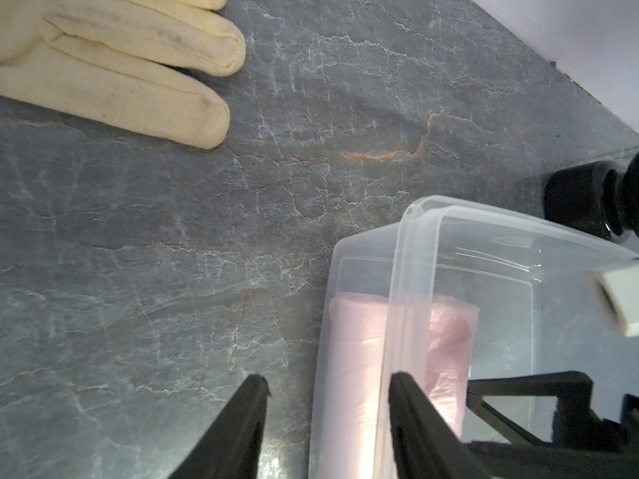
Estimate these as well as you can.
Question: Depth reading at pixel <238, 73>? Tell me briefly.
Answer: Maybe 165 mm.

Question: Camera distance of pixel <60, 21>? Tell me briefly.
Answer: 121 mm, roughly.

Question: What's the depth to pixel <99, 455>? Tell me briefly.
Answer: About 130 mm from the camera.

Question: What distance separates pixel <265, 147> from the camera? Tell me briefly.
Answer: About 171 mm.

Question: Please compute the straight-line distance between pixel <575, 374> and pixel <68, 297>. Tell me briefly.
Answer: roughly 281 mm

